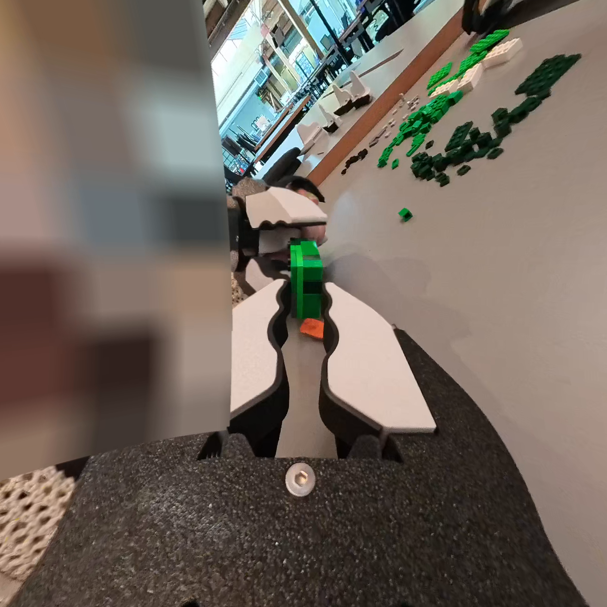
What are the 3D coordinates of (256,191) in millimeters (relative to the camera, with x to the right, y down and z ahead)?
(-37, -88, 200)

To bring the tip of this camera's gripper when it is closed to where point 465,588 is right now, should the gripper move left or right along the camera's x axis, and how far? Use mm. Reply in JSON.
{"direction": "right", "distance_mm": 24}

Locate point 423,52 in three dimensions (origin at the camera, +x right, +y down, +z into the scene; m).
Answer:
(0.203, -0.425, 0.432)

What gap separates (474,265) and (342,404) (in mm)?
149

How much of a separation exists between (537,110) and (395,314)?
20.0 centimetres

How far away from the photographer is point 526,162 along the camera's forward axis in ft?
0.593

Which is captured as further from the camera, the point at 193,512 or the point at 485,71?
the point at 485,71

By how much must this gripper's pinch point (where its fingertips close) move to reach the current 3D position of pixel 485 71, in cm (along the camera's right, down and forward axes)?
(21.3, -26.3, 15.5)

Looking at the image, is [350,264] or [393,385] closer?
[393,385]

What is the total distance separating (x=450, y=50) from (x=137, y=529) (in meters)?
0.649

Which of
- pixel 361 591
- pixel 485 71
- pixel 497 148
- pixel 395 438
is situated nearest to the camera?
pixel 361 591

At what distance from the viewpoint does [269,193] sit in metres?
0.184

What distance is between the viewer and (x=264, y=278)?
0.213 metres

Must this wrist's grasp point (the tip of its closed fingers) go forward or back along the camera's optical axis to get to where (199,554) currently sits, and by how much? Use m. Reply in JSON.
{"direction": "back", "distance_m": 0.103}

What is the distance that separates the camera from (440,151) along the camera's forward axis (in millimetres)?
269

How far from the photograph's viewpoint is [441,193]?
0.230 m

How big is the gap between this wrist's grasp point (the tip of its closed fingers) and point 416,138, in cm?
29.9

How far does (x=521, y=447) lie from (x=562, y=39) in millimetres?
352

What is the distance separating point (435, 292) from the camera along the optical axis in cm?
17.5

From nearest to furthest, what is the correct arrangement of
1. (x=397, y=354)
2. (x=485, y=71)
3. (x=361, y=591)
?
(x=361, y=591) → (x=397, y=354) → (x=485, y=71)

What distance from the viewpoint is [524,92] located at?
22.6 centimetres

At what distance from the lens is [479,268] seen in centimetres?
16.1

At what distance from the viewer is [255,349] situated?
0.084m

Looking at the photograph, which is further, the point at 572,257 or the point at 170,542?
the point at 572,257

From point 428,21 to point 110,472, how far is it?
0.820m

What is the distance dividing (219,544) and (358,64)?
4.487 ft

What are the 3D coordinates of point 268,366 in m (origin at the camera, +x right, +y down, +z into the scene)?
(-0.011, 0.019, 0.079)
